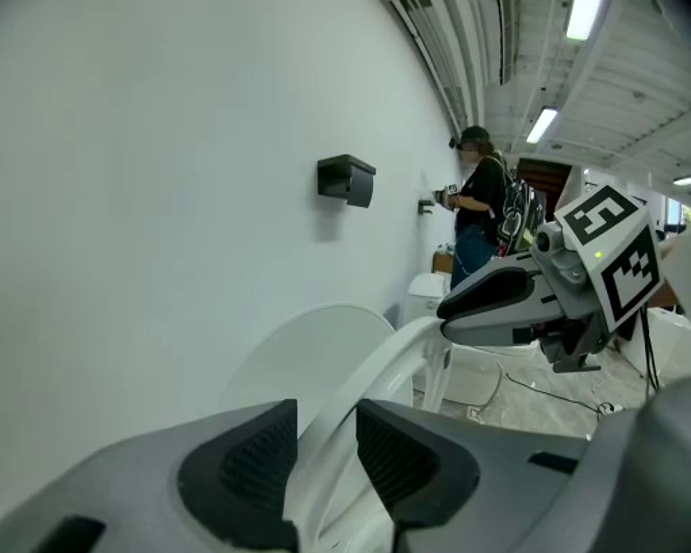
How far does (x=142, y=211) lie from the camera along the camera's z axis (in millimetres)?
237

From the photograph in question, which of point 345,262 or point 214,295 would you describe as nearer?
point 214,295

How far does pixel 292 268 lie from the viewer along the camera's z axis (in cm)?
54.3

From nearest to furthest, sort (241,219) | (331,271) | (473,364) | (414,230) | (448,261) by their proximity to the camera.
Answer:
(241,219), (331,271), (473,364), (414,230), (448,261)

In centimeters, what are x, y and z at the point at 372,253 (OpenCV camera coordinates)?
(12.3, -10.6, 94.0)

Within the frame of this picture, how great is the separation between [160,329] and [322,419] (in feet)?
1.208

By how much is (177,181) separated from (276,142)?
0.835ft

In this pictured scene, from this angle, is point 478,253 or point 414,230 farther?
point 414,230

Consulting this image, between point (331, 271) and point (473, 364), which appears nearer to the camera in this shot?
point (331, 271)

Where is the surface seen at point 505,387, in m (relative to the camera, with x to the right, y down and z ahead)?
(1.072, 0.689, 1.065)

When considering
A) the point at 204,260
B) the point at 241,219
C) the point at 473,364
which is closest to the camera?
the point at 204,260

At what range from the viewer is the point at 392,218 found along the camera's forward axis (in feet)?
3.562

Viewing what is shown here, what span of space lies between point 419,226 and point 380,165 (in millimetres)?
815

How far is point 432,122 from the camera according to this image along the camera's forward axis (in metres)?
1.700

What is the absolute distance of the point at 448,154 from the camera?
2564mm

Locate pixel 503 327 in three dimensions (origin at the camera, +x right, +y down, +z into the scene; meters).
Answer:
(0.123, 0.036, 0.137)

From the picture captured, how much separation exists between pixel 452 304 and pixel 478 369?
101.1 centimetres

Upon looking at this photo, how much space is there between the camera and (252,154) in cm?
39.4

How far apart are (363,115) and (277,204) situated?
58.7 cm

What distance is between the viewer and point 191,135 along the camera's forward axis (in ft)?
0.916

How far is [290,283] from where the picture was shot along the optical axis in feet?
1.778

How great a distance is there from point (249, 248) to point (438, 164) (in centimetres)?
231.8

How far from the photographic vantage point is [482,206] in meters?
1.126
